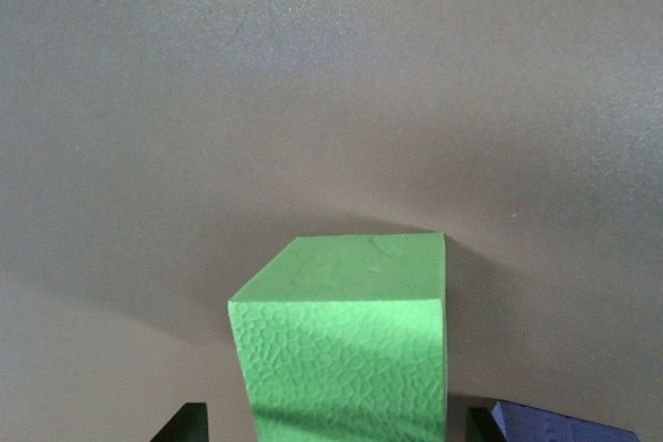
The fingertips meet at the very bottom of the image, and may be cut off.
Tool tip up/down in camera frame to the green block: up
